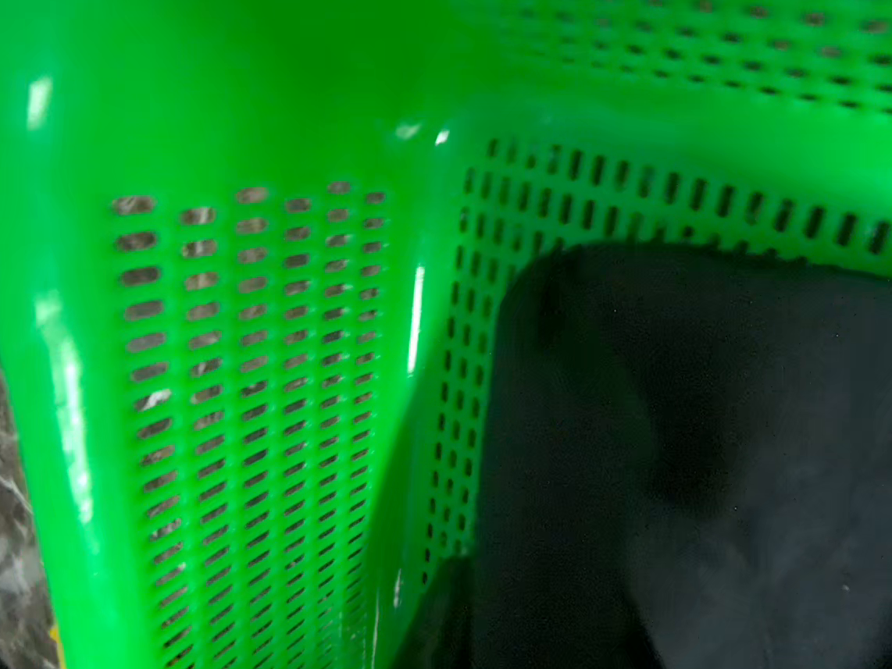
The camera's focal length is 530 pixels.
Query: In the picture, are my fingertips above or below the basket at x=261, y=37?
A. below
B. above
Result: A.
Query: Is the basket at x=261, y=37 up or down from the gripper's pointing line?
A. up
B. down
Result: A.
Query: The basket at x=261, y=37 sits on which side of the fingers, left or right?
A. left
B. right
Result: A.
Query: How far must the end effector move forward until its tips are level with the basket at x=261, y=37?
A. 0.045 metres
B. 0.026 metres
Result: A.
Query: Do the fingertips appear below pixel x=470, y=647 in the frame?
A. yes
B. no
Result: B.
